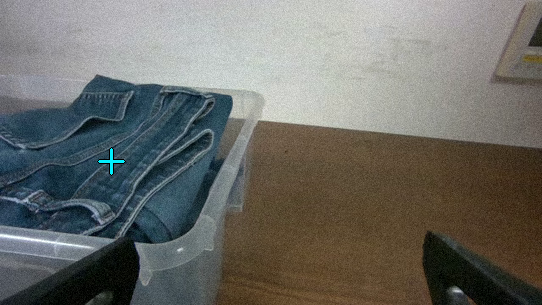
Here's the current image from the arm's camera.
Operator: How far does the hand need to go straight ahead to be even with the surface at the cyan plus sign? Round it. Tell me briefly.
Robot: Roughly 14 centimeters ahead of the tips.
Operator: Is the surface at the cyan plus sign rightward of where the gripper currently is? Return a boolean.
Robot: False
